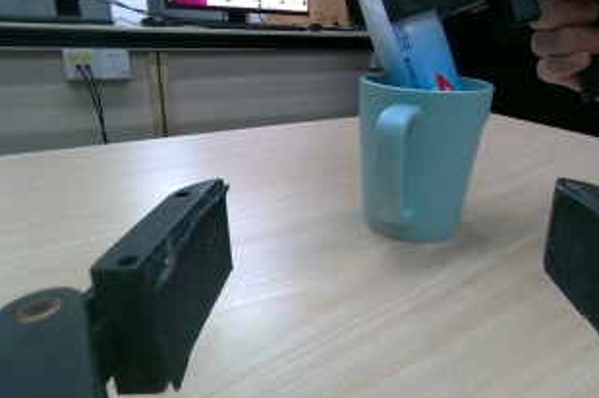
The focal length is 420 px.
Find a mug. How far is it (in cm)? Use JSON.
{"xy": [422, 124], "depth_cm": 24.0}
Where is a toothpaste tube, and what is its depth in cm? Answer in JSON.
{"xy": [410, 41], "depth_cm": 25.3}
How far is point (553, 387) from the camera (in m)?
0.169
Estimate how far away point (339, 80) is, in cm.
175.1
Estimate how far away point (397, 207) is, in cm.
24.3
